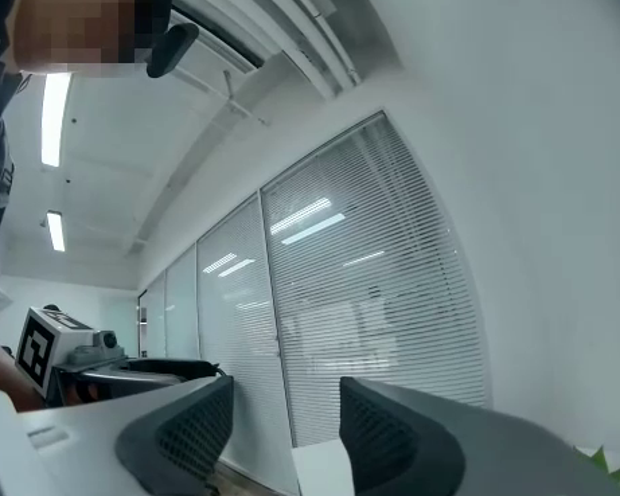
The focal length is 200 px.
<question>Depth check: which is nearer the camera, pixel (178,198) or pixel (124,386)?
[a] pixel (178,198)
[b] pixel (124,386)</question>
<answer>[b] pixel (124,386)</answer>
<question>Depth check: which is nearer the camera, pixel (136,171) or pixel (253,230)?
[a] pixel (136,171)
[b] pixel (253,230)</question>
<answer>[b] pixel (253,230)</answer>
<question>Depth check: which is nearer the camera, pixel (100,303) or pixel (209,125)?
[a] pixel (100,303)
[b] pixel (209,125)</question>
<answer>[b] pixel (209,125)</answer>
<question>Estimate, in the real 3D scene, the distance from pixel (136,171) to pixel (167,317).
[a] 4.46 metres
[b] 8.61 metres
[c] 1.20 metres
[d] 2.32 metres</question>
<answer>[d] 2.32 metres</answer>
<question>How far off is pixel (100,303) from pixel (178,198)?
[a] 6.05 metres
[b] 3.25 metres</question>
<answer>[b] 3.25 metres</answer>
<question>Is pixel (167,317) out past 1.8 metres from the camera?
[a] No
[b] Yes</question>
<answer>[b] Yes</answer>
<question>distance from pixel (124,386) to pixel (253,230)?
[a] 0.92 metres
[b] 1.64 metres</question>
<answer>[b] 1.64 metres</answer>
